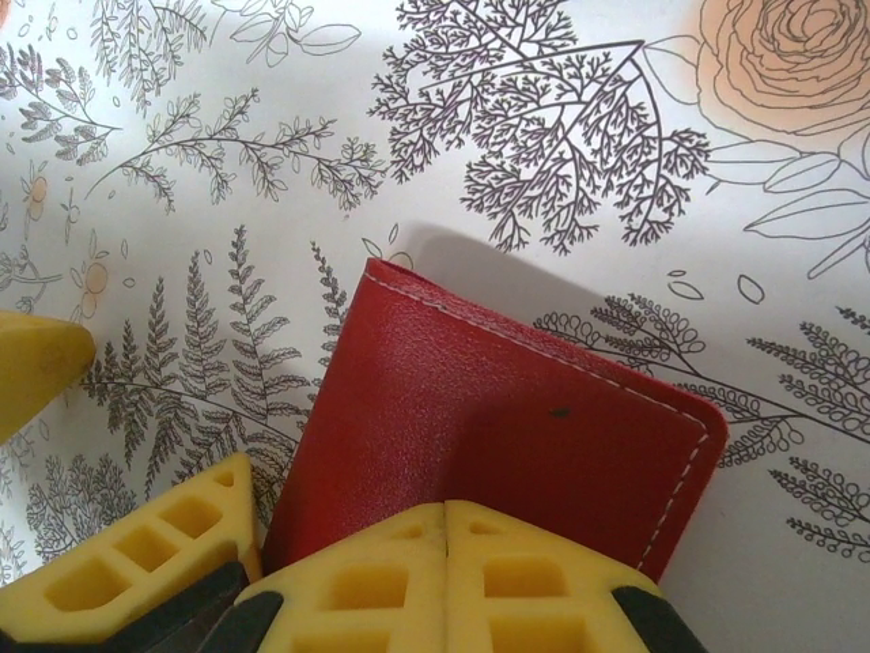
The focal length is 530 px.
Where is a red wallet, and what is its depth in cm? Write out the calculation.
Position in the image: (449, 400)
Opposite edges: (312, 412), (675, 545)
Apparent size = √((675 − 312)² + (545 − 412)²) = 387 px
Real size ≈ 7.0 cm
Depth = focal length × real size ÷ apparent size = 530 × 7.0 ÷ 387 = 9.6 cm
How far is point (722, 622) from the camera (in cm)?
9.0
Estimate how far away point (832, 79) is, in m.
0.088
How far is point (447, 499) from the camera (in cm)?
9.7
